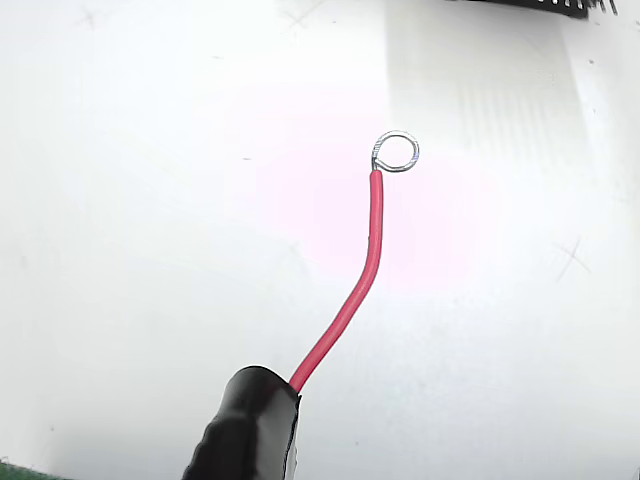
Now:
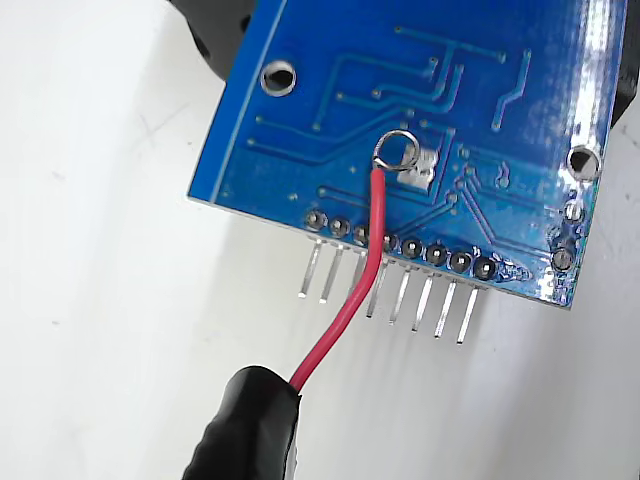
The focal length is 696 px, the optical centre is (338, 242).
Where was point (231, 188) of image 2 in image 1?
out of view
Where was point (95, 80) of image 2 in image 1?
out of view
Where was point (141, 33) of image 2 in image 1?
out of view
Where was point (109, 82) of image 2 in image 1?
out of view
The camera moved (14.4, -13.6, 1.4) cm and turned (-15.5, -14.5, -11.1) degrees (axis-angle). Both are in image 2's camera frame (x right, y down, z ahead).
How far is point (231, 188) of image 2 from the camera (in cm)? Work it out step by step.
Match in image 1: out of view, so can't triangulate
Depth by eye ≈ 15.5 cm
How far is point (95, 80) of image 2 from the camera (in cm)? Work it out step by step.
Match in image 1: out of view, so can't triangulate
Depth by eye ≈ 25.4 cm
